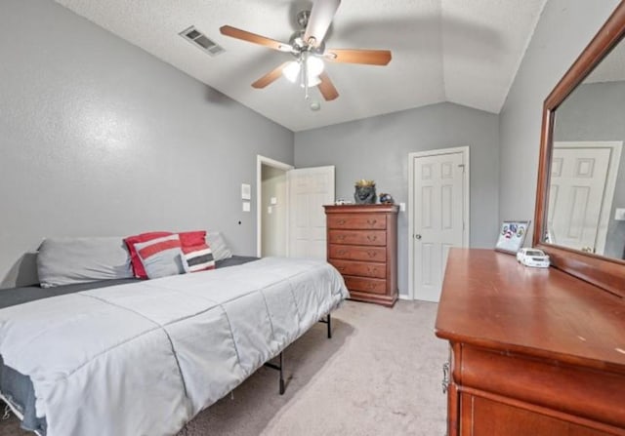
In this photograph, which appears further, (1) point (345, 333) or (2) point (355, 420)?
(1) point (345, 333)

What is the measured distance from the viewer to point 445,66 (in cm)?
262

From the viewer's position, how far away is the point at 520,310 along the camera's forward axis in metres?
0.64

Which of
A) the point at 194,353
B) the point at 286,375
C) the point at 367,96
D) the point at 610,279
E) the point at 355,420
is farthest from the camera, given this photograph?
the point at 367,96

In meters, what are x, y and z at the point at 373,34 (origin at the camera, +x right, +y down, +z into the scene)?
(0.51, -1.54, 2.21)

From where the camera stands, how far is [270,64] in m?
2.70

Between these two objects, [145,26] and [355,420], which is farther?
[145,26]

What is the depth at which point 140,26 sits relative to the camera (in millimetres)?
2152

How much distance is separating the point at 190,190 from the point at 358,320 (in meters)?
2.35

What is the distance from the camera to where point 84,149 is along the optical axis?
2.04m

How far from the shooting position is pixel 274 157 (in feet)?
13.7

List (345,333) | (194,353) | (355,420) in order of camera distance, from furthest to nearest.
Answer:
(345,333), (355,420), (194,353)

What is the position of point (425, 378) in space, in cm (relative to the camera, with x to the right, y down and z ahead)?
(81, 116, 190)

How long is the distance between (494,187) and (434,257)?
114 cm

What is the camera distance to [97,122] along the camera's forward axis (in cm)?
211

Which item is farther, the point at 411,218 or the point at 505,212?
the point at 411,218

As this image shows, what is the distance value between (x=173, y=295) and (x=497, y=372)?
1.33 meters

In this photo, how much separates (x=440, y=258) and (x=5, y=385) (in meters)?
3.86

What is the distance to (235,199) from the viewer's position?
3.43 metres

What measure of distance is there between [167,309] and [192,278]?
56 cm

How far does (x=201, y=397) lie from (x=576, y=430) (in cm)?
114

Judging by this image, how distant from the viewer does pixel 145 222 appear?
2.45m

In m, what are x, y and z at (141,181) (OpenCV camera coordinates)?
(-1.58, -0.33, 2.42)
